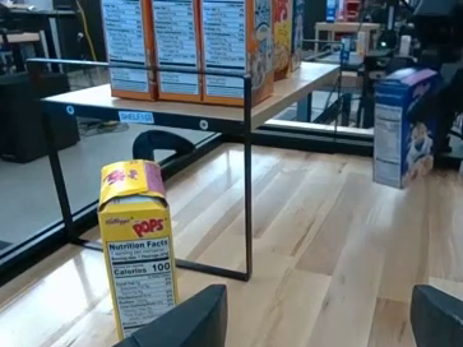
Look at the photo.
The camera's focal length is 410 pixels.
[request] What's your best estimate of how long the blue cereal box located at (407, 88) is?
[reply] 5.2 inches
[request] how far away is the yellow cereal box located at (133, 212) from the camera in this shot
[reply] 9.4 inches
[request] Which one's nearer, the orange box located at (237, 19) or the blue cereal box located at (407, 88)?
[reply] The orange box
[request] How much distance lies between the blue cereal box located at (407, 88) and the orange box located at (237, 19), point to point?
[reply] 7.8 inches
